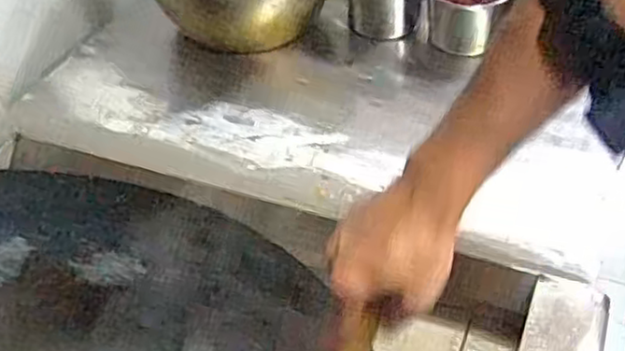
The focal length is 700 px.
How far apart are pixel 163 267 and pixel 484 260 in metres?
0.32

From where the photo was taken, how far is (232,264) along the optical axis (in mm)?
662

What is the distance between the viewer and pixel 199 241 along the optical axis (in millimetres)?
681

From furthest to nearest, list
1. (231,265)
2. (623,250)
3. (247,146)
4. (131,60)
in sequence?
(623,250) → (131,60) → (247,146) → (231,265)

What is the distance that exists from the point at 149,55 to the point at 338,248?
29.06 inches

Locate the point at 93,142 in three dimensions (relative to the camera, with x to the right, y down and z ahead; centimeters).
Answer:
(-29.2, -4.4, 100.3)

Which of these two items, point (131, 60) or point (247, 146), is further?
point (131, 60)

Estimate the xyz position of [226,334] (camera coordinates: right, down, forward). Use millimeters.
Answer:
(-75, 142, 641)

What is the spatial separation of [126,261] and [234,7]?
17.29 inches

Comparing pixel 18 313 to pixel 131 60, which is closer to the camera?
pixel 18 313

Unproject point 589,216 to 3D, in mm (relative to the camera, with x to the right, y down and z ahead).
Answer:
(675, 99, 1651)

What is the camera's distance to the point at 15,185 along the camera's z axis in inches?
27.61

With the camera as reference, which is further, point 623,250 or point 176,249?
point 623,250

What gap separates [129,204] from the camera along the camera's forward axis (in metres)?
0.70

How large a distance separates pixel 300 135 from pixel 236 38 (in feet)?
0.60

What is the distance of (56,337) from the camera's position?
0.67 meters

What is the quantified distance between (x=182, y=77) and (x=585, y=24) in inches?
28.92

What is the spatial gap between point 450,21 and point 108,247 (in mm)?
651

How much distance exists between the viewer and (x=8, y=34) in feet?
3.23

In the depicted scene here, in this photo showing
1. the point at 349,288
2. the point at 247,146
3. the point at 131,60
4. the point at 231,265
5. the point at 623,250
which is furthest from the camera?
the point at 623,250

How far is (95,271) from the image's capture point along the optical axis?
69.7cm

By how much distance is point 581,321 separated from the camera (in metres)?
0.67

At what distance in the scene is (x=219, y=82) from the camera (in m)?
1.02
